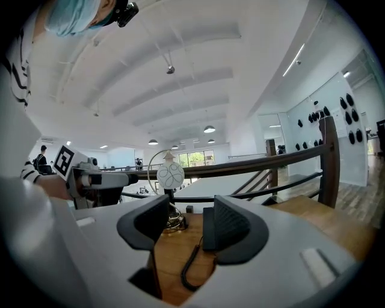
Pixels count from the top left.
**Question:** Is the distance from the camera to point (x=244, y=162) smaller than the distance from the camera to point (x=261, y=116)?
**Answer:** Yes

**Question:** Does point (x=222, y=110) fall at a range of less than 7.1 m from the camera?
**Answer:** Yes

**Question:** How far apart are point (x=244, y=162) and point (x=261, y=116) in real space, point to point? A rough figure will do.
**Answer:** 4.1 m

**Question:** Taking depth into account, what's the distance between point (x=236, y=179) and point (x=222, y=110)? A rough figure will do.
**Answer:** 4.5 m

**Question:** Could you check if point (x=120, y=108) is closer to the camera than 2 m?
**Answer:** No

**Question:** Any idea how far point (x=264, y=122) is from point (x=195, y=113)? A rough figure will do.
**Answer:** 3.7 m

